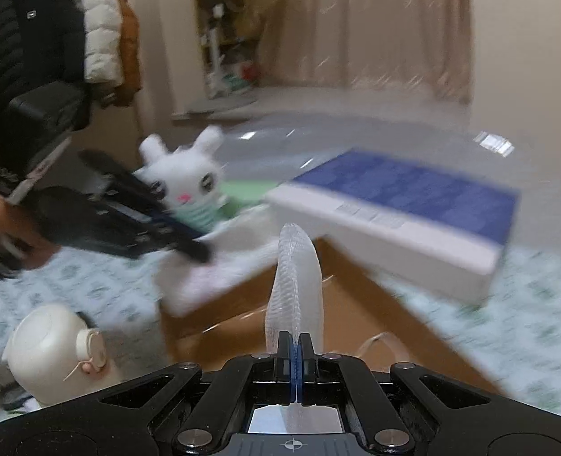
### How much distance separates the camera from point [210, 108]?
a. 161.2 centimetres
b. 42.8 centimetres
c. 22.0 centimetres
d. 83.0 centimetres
a.

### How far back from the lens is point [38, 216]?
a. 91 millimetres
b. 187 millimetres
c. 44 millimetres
b.

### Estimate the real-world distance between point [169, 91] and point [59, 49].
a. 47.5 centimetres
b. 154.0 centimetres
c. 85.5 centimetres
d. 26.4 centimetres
c.

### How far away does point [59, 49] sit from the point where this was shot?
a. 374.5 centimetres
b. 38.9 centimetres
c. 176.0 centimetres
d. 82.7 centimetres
d.

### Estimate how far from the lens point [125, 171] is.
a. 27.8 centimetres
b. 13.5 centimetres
a.

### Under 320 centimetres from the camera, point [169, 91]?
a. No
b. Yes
b.

